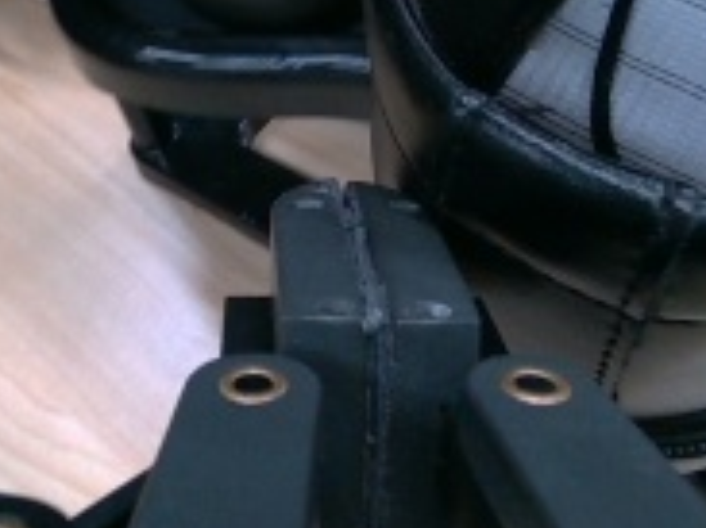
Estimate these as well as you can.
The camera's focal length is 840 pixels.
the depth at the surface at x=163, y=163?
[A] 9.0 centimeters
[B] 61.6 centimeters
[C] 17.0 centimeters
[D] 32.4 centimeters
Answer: D
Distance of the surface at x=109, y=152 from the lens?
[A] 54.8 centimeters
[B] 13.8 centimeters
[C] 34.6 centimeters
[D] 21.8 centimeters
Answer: C
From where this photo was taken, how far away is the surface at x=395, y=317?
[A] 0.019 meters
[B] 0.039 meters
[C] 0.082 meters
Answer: C
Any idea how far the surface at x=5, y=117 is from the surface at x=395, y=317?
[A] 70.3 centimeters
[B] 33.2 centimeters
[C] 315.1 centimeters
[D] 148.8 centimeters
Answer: B
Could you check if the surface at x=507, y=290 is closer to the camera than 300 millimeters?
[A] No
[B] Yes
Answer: B
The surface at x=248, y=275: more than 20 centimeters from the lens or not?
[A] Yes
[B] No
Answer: A
